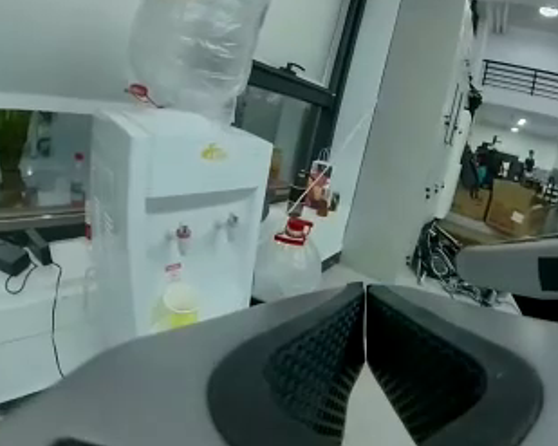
the spot at x=508, y=219 observed depth: 6.5 ft.
more distant of the spot at x=401, y=215 / the spot at x=141, y=233: The spot at x=401, y=215.
point-to-point distance the spot at x=459, y=80–the spot at x=401, y=215: 3.3 ft.
the spot at x=459, y=80 minus the spot at x=112, y=92 depth: 1.5 ft.
farther object (the spot at x=213, y=333 | the spot at x=499, y=89): The spot at x=499, y=89.
